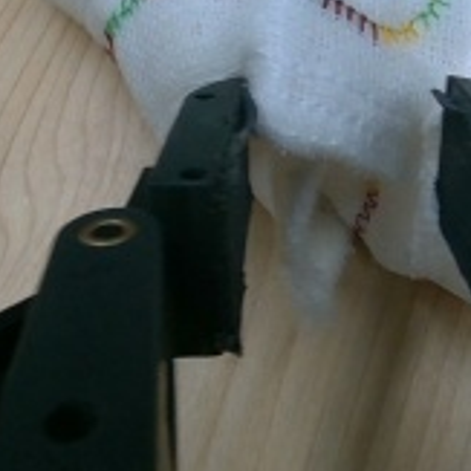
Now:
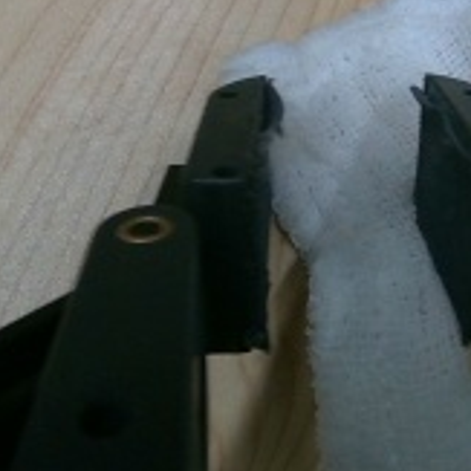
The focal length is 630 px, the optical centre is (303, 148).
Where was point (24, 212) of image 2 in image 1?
out of view
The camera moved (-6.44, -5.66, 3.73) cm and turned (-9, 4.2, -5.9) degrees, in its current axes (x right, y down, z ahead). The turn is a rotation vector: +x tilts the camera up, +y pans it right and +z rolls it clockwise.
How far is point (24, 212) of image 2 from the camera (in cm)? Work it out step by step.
In image 1: out of view, so can't triangulate
Depth ≈ 10.9 cm
